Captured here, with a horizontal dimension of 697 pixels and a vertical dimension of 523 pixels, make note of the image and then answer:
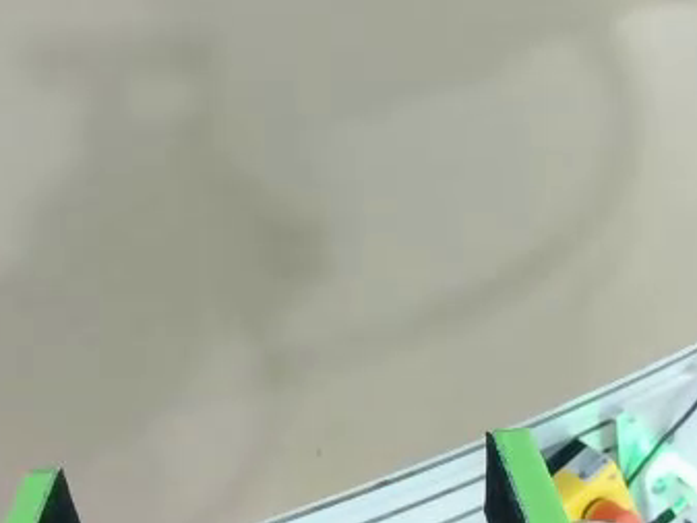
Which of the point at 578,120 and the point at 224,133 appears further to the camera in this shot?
the point at 578,120

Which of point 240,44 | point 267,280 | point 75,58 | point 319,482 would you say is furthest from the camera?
point 319,482

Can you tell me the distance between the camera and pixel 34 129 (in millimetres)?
321

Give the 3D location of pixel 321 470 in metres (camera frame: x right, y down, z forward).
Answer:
(-0.014, 0.116, 0.407)

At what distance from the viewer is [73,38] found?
31.9 centimetres

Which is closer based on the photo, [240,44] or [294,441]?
[240,44]

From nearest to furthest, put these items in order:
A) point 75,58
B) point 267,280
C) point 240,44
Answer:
point 75,58, point 240,44, point 267,280

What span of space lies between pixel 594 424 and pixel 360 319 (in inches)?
13.87

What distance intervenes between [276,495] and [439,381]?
0.367 ft

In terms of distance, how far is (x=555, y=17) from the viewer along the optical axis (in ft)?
1.330

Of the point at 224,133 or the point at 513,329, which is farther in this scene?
the point at 513,329

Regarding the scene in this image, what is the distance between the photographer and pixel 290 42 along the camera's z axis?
35.6 centimetres

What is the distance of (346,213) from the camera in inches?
15.07

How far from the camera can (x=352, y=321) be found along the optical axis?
39.5 cm

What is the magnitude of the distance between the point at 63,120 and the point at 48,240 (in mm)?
57

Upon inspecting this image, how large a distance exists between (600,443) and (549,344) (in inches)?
10.32

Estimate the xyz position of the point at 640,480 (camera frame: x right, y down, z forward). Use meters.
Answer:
(0.281, 0.206, 0.659)

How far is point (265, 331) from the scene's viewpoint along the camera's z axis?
0.380 meters

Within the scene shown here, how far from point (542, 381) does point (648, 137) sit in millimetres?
166

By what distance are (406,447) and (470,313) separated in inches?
3.36

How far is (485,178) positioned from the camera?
40.8 centimetres

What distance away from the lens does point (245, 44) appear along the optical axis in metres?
0.348

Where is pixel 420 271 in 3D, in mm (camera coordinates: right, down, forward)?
(39, 6, 404)
